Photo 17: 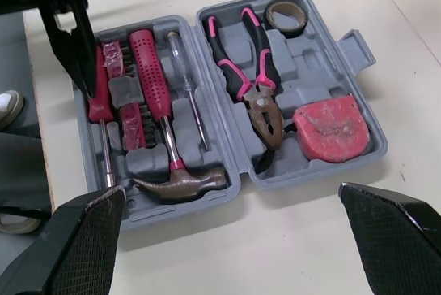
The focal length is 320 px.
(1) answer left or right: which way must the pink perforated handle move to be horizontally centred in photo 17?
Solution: right
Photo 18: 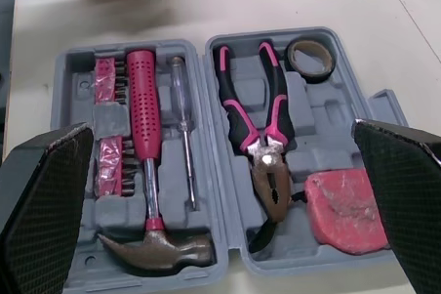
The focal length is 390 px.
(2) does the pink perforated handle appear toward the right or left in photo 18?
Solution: left
